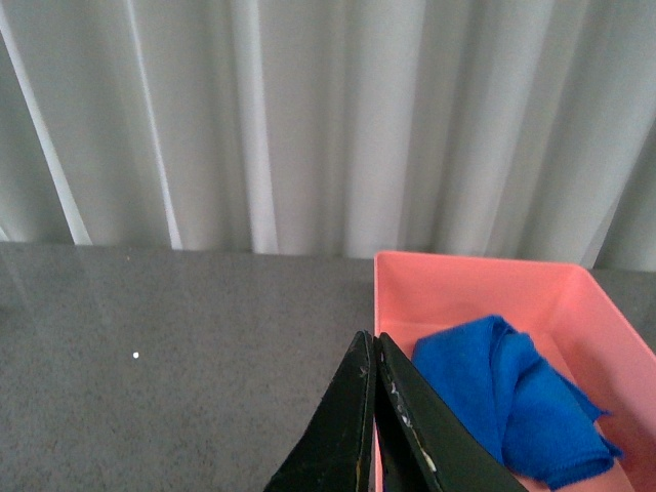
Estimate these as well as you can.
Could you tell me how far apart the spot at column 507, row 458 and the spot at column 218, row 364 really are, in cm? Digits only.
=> 30.5
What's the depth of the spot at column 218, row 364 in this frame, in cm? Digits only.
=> 46.3
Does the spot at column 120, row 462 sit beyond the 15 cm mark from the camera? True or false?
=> true
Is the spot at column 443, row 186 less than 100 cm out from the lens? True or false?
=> true
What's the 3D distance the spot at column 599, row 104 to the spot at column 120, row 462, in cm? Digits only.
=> 67.8
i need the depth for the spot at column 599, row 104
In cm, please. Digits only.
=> 52.4
